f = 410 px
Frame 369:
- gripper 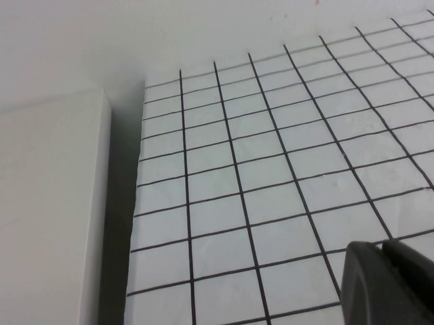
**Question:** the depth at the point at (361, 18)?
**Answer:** about 0.556m

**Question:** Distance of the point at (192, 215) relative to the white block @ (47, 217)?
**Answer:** about 0.153m

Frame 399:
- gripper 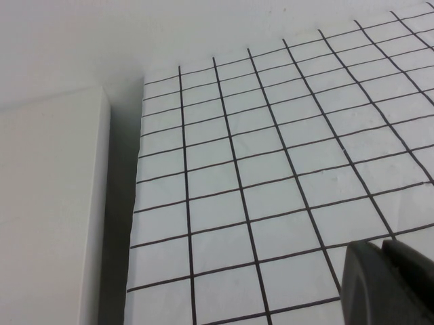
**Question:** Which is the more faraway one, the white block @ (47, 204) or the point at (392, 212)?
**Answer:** the white block @ (47, 204)

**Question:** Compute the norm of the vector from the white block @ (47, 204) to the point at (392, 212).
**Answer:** about 0.327m

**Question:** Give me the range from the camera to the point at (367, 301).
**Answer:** about 0.086m

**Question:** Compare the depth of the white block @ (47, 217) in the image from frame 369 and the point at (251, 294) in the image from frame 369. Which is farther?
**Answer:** the white block @ (47, 217) in the image from frame 369

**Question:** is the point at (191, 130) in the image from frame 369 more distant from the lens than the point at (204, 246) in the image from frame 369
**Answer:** yes

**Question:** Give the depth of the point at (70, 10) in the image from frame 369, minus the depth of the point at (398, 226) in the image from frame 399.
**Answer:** 0.194m

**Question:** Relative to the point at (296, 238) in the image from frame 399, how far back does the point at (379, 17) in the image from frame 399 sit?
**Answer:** about 0.227m

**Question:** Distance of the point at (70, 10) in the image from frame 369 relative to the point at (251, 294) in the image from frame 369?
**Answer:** about 0.405m

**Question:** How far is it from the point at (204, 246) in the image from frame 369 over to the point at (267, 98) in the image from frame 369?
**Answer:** about 0.220m

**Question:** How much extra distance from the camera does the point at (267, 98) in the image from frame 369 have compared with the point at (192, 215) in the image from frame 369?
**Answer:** about 0.115m

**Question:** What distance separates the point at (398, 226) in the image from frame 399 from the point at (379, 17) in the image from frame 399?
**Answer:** about 0.354m

